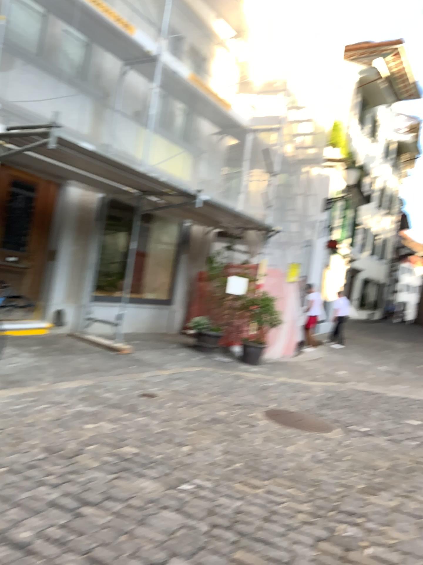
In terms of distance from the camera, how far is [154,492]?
2.77 meters

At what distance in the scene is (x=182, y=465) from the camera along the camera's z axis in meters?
3.20

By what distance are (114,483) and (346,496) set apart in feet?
4.85

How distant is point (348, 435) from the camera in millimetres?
4305

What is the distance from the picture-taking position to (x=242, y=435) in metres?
4.00

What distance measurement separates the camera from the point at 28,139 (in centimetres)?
439

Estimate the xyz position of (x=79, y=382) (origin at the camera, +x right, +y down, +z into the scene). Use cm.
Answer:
(-137, 110, 490)

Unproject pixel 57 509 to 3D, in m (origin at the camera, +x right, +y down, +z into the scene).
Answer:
(-0.80, 1.21, 2.44)

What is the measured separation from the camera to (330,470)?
3.45 meters

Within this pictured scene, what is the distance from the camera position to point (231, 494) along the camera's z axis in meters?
2.87

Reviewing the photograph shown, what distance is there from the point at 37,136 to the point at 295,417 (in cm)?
370

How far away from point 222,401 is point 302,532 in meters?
2.44

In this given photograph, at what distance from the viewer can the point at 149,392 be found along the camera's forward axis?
4898mm

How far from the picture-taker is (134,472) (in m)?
2.99

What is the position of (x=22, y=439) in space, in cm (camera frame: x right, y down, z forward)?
(-132, 114, 329)
